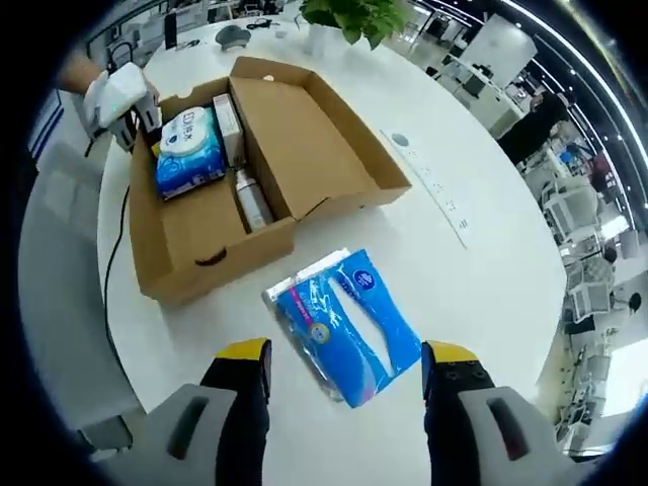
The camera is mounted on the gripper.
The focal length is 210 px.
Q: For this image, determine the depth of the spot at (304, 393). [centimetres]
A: 19.6 centimetres
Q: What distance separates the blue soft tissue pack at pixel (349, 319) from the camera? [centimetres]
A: 17.6 centimetres
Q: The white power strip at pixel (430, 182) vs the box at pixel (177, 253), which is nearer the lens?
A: the box
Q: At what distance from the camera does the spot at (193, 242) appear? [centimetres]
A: 21.5 centimetres
